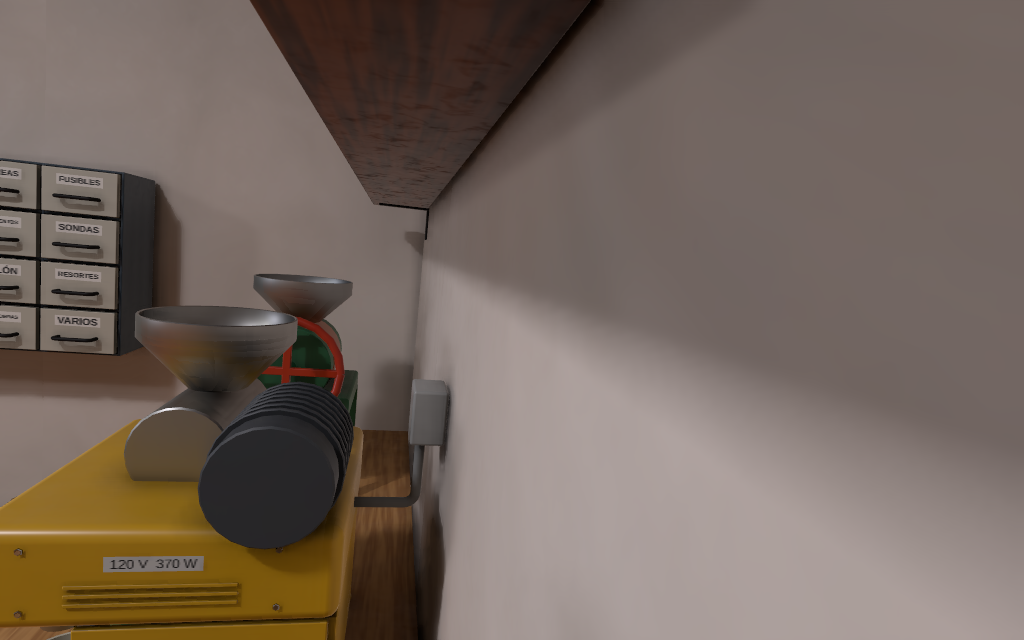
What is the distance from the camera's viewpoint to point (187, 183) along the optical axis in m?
1.662

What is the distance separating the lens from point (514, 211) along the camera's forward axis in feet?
1.308

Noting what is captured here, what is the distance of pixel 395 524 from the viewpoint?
1187mm

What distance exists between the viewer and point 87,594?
1.693 feet

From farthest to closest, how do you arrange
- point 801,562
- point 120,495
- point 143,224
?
point 143,224 → point 120,495 → point 801,562

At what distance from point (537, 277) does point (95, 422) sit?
1.909 meters

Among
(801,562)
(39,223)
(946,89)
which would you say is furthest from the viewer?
(39,223)

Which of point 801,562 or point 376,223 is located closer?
point 801,562

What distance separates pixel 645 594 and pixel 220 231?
182.3cm

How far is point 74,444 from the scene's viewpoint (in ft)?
5.554

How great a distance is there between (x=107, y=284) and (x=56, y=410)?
520mm

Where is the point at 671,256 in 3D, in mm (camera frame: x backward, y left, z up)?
(-165, -47, 19)

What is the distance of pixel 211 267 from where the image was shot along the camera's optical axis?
1.705 meters

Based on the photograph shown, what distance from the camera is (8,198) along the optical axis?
1.392 meters

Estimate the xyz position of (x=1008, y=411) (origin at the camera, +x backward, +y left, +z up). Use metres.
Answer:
(-0.072, -0.064, -0.012)

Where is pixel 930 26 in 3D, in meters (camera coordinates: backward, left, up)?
(-0.087, -0.065, 0.046)

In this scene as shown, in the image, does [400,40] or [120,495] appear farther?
[120,495]

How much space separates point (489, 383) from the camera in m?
0.444

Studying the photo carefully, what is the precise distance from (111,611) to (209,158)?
57.71 inches

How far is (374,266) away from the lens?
1799 millimetres

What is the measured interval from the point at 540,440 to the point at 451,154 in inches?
18.09

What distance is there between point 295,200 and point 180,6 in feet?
2.006

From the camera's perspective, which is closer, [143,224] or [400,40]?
[400,40]
